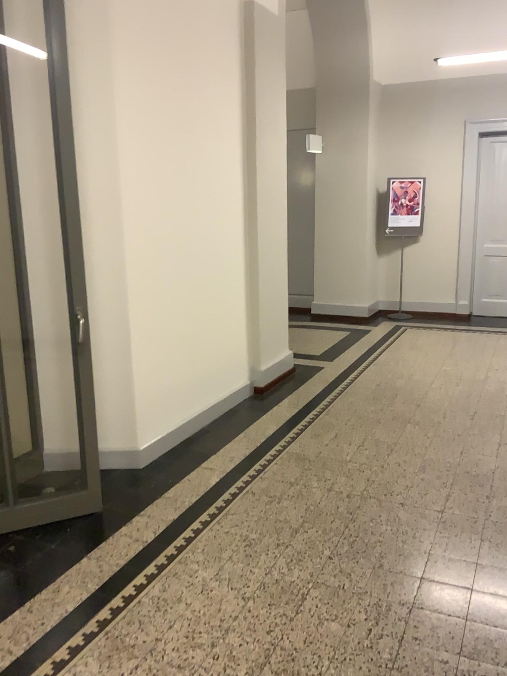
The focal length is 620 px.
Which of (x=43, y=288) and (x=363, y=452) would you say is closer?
(x=43, y=288)

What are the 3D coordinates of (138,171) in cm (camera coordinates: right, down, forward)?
(-64, -94, 344)

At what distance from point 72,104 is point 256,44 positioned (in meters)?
2.02

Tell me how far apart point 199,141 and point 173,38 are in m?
0.66

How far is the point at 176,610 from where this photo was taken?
240 centimetres

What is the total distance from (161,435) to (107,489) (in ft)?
2.10

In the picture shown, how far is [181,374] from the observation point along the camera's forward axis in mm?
4104

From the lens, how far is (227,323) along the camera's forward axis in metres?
4.73

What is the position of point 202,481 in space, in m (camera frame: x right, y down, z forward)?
(-0.29, 0.79, 3.45)

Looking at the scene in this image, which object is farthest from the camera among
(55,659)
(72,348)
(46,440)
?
(46,440)

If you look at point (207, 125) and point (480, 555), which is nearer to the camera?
point (480, 555)

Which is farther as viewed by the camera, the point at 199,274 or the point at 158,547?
the point at 199,274

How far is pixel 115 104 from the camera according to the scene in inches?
131

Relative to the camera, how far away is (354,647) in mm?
2182

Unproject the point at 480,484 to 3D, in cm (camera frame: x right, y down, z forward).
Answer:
(123, 79, 335)

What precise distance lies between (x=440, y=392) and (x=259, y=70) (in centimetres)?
289

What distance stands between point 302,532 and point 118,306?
5.27 feet

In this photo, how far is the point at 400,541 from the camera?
2822mm

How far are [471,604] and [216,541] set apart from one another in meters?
1.12

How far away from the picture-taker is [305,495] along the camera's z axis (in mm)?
3282

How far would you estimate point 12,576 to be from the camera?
2.61m

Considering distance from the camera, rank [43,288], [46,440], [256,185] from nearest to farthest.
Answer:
1. [43,288]
2. [46,440]
3. [256,185]

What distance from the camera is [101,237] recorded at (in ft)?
11.4
